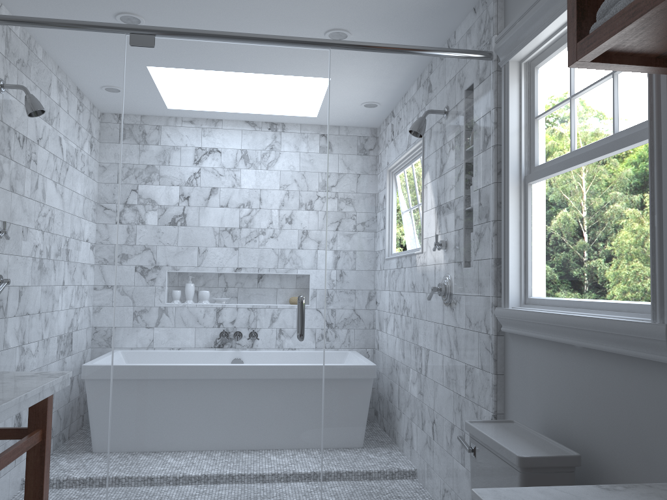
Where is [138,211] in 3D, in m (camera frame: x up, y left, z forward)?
(0.45, 2.26, 6.69)

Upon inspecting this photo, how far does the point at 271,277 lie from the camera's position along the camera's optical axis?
6.62m

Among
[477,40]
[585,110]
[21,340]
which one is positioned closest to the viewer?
[477,40]

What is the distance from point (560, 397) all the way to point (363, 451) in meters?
3.71

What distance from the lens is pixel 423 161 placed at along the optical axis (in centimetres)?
652

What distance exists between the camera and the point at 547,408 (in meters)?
2.05

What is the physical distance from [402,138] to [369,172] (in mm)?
673

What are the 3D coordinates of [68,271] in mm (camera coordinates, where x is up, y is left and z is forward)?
(-221, 2678, 5842)

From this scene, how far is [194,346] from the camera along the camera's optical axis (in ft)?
19.9

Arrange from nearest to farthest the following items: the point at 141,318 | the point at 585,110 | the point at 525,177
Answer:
the point at 525,177 < the point at 141,318 < the point at 585,110

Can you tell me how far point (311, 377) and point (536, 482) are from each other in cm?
388

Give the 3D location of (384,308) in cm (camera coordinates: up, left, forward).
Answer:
(-65, -57, 647)

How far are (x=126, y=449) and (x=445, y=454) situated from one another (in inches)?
109

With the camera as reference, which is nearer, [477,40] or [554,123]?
[477,40]

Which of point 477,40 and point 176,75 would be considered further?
point 176,75

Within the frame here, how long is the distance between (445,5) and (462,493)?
3750 millimetres

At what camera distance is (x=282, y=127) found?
746cm

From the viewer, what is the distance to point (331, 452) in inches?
206

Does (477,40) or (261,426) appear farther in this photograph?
(261,426)

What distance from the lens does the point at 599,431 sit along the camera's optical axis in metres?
1.74

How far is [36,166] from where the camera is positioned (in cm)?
580

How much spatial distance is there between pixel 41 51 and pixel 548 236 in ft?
35.0

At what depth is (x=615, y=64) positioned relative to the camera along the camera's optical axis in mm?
1276
